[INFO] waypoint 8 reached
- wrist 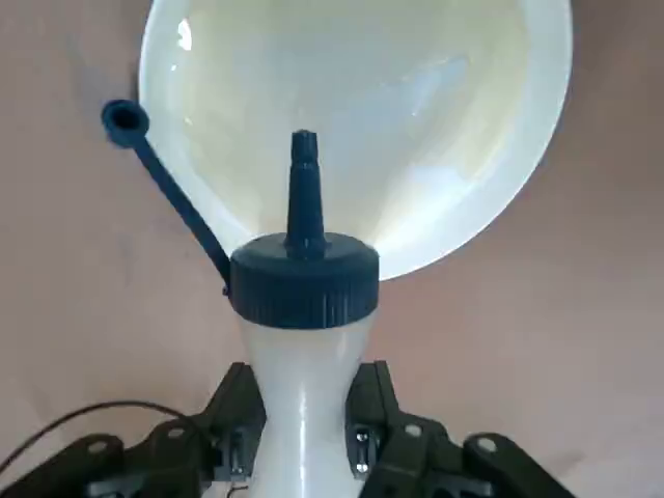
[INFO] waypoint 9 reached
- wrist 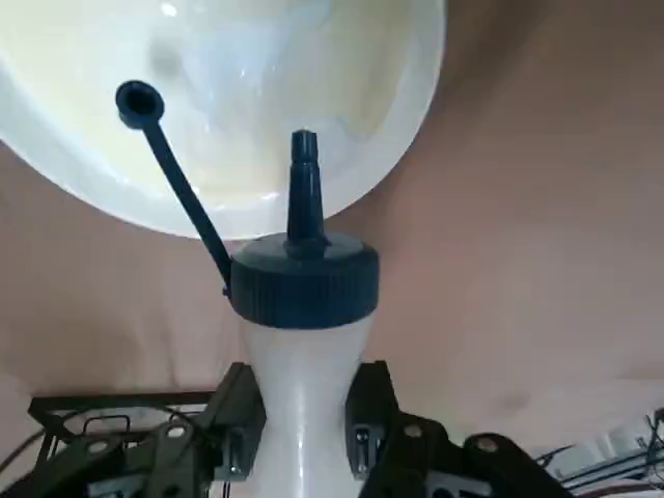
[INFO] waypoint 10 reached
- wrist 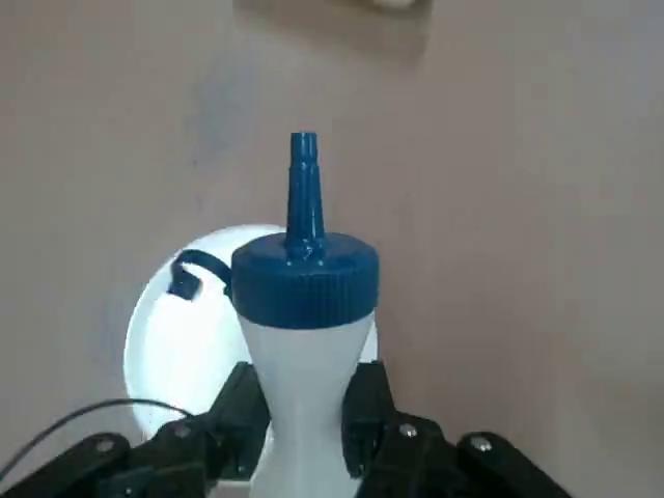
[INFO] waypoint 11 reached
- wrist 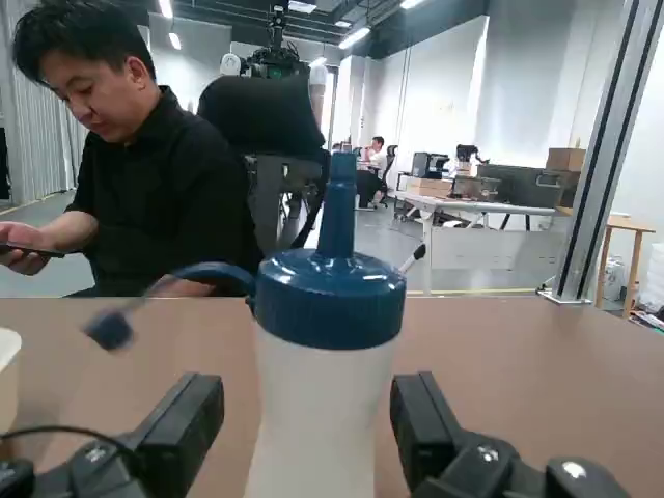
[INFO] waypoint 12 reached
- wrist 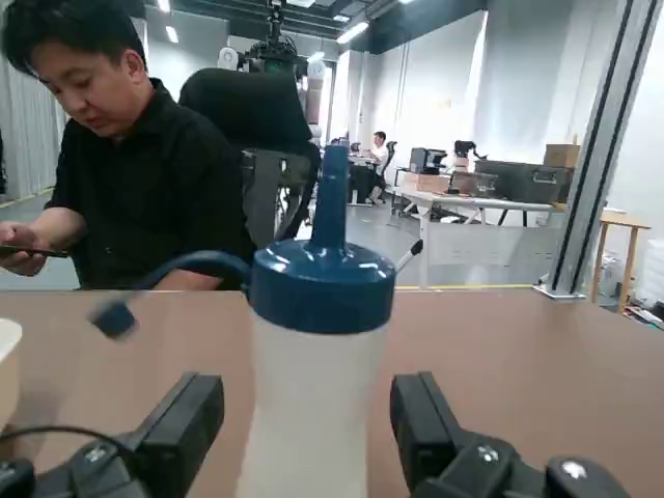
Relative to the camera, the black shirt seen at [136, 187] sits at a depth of 757 mm.
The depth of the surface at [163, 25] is 5319 mm.
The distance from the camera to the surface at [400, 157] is 5842 mm.
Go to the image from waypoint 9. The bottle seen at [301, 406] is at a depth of 114 mm.
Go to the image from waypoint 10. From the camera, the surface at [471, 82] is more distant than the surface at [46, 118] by 98 mm.
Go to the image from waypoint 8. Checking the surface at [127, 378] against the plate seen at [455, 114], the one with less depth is the plate seen at [455, 114].
